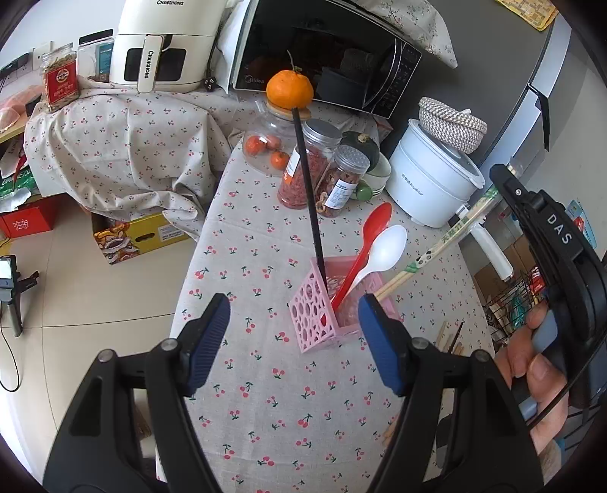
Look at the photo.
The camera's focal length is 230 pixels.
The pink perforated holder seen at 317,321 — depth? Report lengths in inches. Approx. 8 in.
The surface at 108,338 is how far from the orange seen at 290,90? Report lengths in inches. Approx. 26 in.
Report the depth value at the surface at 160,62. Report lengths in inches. Approx. 12 in.
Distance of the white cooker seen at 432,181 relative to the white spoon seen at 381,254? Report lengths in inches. Approx. 12 in.
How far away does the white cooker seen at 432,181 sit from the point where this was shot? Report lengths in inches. Approx. 16 in.
